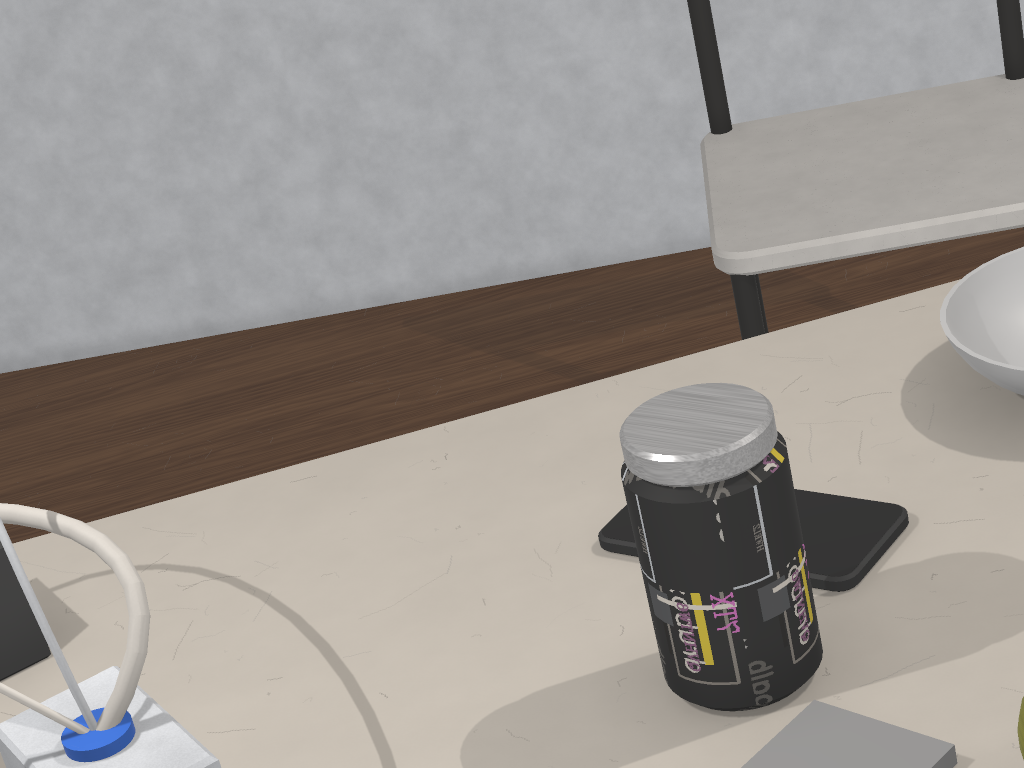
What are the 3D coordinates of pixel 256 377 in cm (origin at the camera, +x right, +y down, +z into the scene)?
(-41.3, -1.1, 368.4)

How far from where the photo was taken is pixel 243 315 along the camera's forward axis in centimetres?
385.3

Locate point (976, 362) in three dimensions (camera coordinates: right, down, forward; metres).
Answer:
(0.232, -0.011, 1.138)

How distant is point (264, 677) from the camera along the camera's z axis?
1087 mm

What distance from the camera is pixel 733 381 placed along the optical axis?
125.5 cm

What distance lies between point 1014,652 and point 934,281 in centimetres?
255.0

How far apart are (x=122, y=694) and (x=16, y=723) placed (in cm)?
5.4

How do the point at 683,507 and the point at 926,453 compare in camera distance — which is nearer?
the point at 683,507

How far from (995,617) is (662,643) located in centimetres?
15.0

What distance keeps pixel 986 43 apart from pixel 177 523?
8.526 ft

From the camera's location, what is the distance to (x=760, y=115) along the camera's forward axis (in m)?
3.659

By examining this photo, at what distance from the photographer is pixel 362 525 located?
3.932 feet

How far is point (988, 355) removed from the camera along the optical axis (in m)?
1.190

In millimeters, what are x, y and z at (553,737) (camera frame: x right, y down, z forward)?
(18, 154, 994)

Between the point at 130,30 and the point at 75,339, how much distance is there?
1.859 feet

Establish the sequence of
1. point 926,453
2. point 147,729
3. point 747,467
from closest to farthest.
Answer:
point 147,729
point 747,467
point 926,453

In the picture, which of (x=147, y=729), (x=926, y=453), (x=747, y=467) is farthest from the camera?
(x=926, y=453)

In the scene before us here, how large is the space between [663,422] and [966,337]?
0.298 m

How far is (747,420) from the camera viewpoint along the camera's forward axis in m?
0.940

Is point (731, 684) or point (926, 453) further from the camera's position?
point (926, 453)

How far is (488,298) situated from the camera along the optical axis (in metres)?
3.769

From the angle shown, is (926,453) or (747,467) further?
(926,453)

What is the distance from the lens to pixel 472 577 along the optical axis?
1128 millimetres
